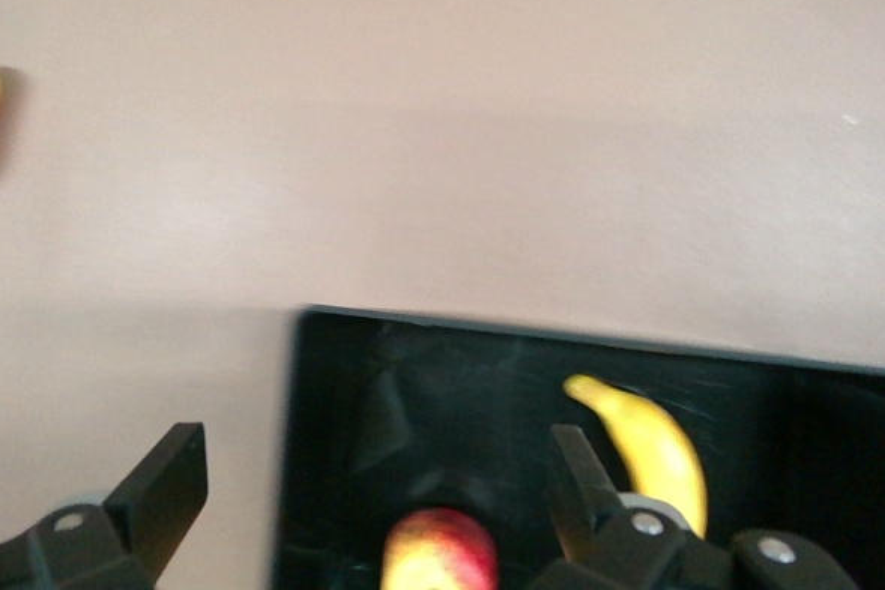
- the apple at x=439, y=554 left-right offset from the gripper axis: Right: 2.5 cm
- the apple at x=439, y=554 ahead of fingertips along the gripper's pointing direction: 15.8 cm
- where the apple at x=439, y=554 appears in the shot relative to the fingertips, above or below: Below
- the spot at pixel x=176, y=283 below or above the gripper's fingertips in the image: Above
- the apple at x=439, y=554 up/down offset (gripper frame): Down: 13.6 cm
